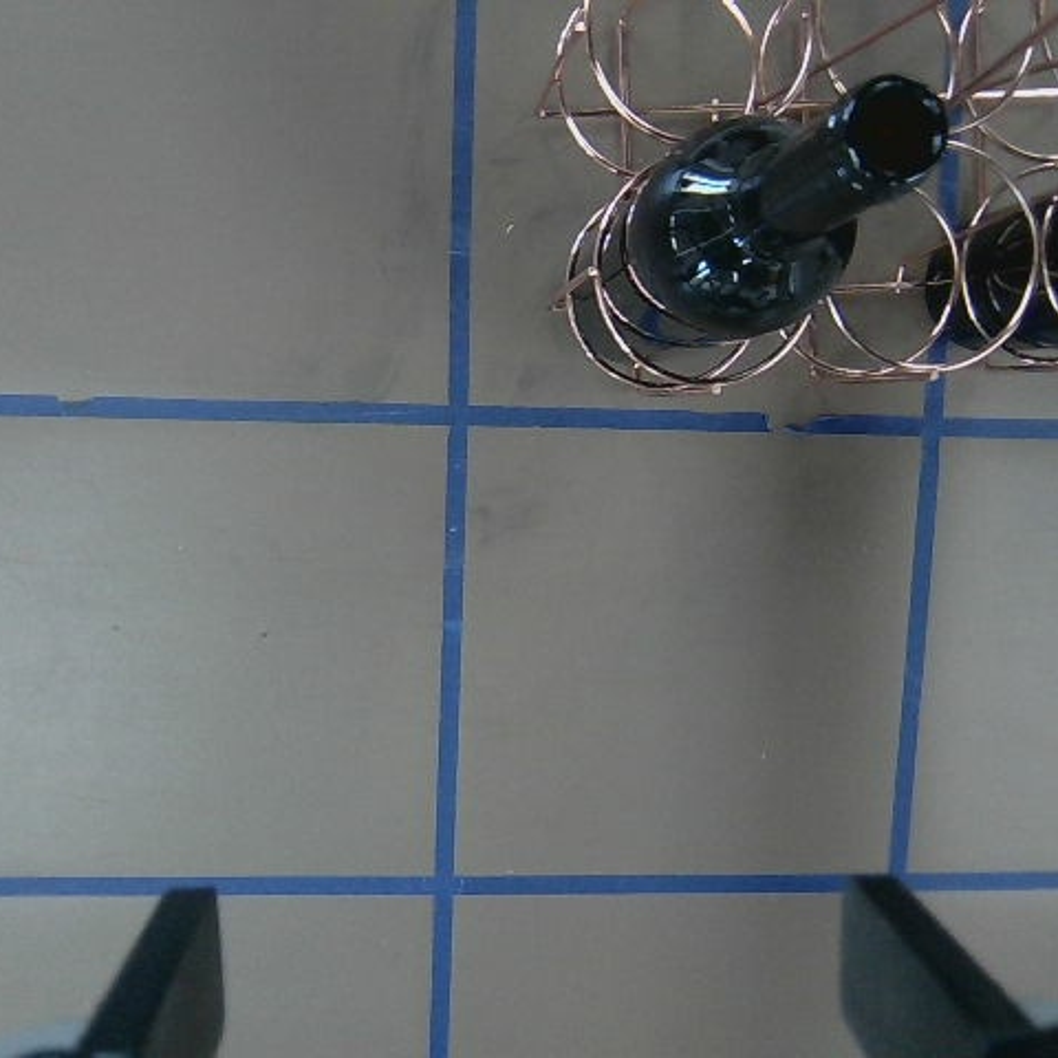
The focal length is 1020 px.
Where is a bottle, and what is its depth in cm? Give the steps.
Location: (735, 236)
Endpoints: (751, 118), (807, 311)
Size in pixels = √((807 - 751)² + (311 - 118)²) = 201 px
Real size ≈ 6.5 cm
Distance from the camera = focal length × real size / size in pixels = 1020 × 6.5 / 201 = 33.0 cm
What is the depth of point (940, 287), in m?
0.481
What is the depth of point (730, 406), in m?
0.502
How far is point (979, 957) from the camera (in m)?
0.544
